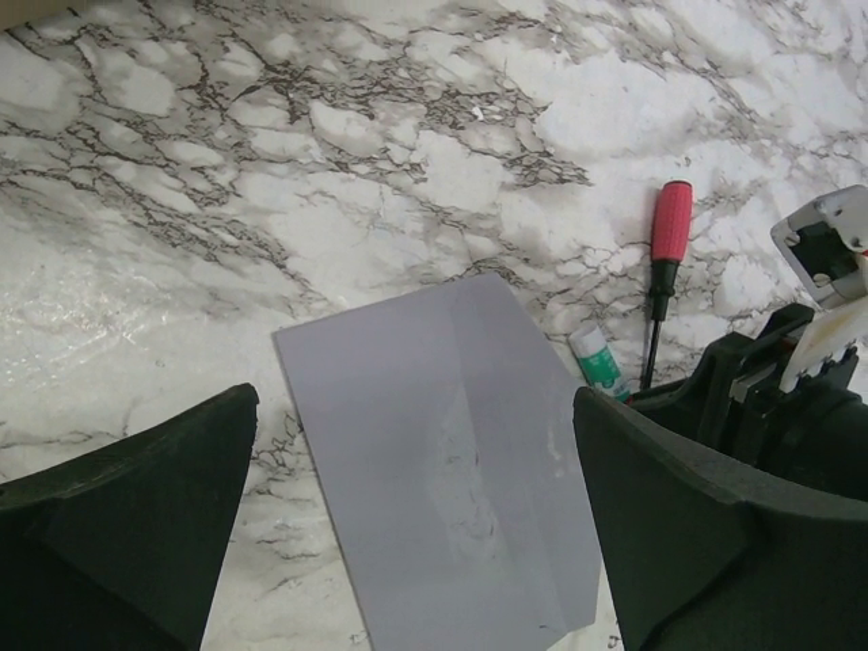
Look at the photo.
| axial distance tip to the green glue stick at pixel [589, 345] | 5 inches |
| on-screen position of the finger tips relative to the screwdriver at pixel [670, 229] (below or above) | below |
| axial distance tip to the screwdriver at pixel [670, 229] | 8 inches |
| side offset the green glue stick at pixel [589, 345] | right 4 inches |
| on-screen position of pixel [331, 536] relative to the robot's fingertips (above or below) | below |
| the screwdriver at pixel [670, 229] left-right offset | right 6 inches |
